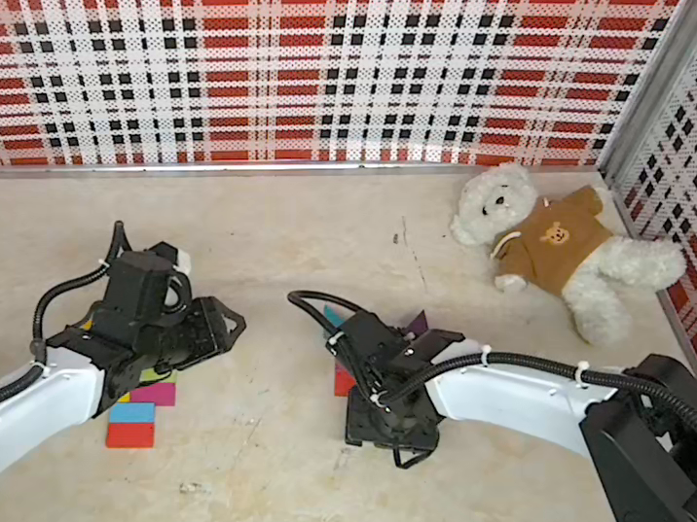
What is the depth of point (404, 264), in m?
1.113
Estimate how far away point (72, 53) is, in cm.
110.4
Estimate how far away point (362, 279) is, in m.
1.078
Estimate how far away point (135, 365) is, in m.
0.694
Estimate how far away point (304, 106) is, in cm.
120.1
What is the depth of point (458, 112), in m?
1.216
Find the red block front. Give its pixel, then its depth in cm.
(117, 435), 91.5 cm
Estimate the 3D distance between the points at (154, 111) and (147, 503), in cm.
63.3
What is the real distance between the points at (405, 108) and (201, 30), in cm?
37.6
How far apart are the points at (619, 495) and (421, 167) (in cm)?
86.8
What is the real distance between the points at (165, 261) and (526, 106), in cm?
75.4
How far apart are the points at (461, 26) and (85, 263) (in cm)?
68.0
